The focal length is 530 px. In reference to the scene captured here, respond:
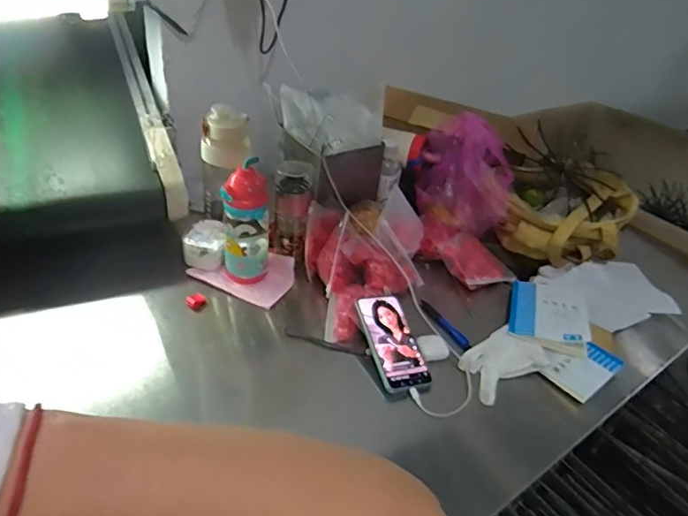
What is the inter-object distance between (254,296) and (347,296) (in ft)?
0.530

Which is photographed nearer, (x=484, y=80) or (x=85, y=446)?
(x=85, y=446)

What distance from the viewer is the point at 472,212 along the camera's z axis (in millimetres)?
1031

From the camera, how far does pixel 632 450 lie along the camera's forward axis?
1.124 meters

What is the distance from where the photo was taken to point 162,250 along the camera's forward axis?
1021 millimetres

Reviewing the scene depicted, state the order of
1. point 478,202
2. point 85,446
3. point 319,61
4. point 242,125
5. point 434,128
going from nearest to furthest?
point 85,446 → point 242,125 → point 478,202 → point 434,128 → point 319,61

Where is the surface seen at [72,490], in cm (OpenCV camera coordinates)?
(-13.1, 11.2, 25.5)

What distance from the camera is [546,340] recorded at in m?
0.843

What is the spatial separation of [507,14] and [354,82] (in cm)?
53.4

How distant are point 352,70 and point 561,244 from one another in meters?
1.069

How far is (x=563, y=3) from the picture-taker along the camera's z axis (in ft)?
5.437

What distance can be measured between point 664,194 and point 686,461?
0.915 metres

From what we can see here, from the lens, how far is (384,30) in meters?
1.717

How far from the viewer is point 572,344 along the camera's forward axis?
831mm

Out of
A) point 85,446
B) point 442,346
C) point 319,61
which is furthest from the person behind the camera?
point 319,61

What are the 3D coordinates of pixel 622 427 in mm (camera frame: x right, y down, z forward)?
(631, 384, 1199)

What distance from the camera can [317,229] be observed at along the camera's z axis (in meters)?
0.920

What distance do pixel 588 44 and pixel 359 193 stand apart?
1186 mm

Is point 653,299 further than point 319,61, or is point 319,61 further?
point 319,61

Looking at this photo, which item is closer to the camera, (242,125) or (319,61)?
(242,125)

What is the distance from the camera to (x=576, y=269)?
3.300 ft

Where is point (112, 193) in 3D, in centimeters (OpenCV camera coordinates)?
(-40.8, -11.3, 92.9)

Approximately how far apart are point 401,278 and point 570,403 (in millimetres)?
332
